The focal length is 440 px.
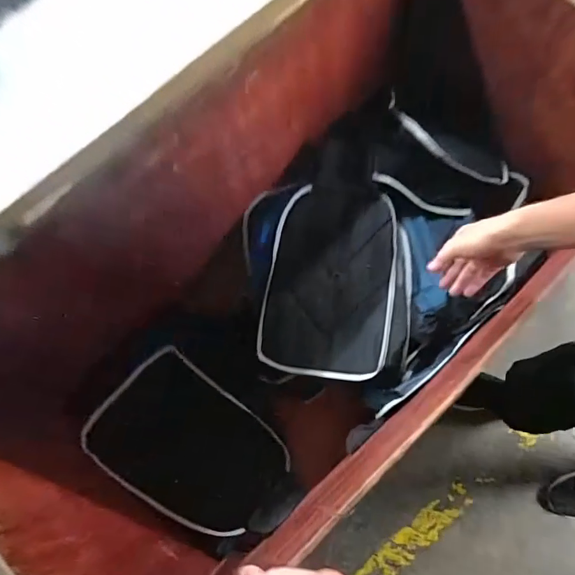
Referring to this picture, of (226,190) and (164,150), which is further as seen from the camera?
(226,190)

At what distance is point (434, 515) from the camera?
1.092 metres

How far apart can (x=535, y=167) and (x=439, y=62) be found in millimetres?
362

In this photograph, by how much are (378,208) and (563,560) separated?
1133mm

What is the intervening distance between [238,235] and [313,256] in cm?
18.4

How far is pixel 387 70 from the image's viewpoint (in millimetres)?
946

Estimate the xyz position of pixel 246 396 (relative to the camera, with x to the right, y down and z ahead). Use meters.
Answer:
(-0.094, 0.278, 1.100)

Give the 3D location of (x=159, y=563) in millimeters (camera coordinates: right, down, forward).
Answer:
(-247, 547, 851)

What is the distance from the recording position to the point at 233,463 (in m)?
1.044

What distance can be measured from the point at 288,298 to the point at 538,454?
32.36 inches

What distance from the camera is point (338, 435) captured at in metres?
1.100

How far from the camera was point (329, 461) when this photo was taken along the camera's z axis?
106.7cm

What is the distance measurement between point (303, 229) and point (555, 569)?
1195 mm

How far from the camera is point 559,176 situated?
3.412 feet

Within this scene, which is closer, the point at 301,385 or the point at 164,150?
the point at 164,150

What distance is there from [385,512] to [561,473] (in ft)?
1.645

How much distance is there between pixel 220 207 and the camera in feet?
3.376

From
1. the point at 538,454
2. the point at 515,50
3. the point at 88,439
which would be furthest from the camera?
the point at 538,454

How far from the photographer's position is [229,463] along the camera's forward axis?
1.043 metres

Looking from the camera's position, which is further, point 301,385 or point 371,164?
point 301,385

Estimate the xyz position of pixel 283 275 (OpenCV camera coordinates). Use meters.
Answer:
(0.001, -0.022, 1.076)

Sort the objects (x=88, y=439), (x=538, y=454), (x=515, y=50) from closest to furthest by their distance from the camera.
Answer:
(x=515, y=50) < (x=88, y=439) < (x=538, y=454)

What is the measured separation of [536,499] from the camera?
3.537 ft
